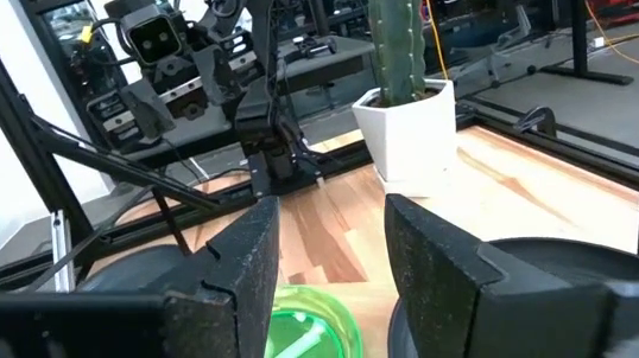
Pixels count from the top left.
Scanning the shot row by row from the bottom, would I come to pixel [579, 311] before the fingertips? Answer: yes
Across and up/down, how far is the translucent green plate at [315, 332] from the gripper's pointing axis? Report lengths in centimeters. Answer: 0.4 centimeters to the right; 20.8 centimeters down
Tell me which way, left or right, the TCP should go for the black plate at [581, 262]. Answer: right
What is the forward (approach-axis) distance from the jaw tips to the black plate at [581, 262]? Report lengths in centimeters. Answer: 14.1 centimeters
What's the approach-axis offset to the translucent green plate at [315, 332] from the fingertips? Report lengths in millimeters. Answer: 152 millimeters
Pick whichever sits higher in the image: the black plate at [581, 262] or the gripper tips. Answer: the gripper tips
